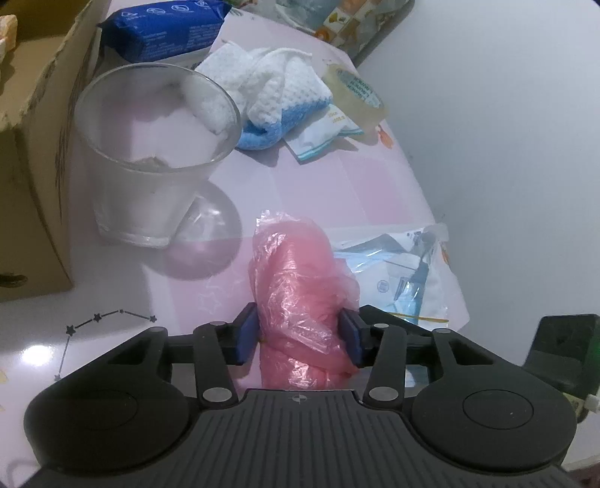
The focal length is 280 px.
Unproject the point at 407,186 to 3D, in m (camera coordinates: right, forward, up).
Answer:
(0.147, 0.363, 0.085)

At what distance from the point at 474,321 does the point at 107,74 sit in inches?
37.94

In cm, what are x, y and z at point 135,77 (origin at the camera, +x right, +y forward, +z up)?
(-8.3, 10.4, 8.5)

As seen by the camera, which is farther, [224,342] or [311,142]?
[311,142]

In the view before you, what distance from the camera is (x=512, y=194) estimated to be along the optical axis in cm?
61.5

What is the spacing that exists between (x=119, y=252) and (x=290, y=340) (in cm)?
10.6

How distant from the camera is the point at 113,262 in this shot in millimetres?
131

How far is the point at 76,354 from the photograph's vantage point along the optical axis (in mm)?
100

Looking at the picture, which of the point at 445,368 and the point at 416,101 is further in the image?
the point at 416,101

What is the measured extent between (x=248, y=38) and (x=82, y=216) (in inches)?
14.08

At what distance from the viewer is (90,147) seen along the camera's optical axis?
0.074 m

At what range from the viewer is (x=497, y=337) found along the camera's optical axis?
67.9cm

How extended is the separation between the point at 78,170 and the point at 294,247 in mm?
150

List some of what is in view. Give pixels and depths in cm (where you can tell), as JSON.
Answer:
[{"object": "clear cup", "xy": [157, 150]}, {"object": "cardboard box", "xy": [33, 143]}, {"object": "pink table", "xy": [375, 180], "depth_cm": 31.7}]

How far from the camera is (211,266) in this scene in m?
0.166

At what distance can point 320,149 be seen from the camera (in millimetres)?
265

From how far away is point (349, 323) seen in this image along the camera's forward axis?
0.393 ft

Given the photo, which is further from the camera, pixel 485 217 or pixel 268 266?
pixel 485 217
